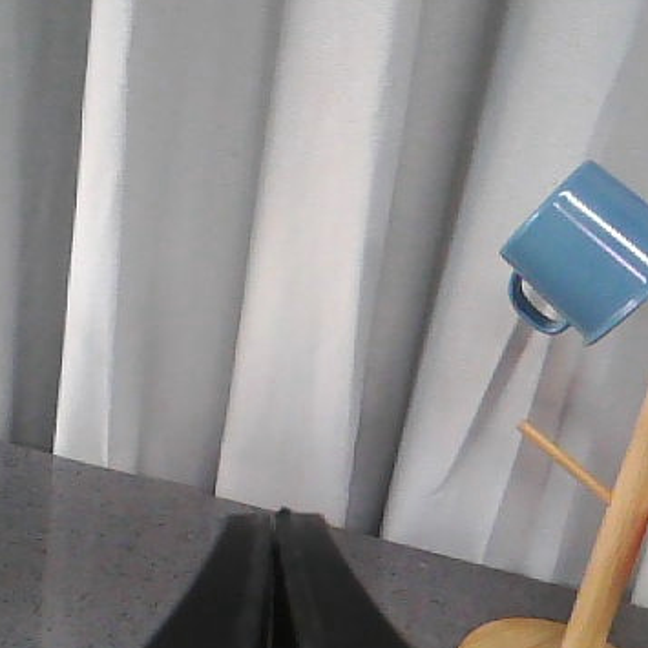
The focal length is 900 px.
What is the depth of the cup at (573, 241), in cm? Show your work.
Physical span ≈ 6.6 cm
Edges: (538, 207), (637, 305)
Apparent span = √((637 − 538)² + (305 − 207)²) = 139 px
Distance from the camera = focal length × physical span / apparent span = 900 × 6.6 / 139 = 42.7 cm
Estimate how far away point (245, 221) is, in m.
0.648
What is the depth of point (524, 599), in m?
0.634
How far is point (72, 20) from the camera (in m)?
0.637
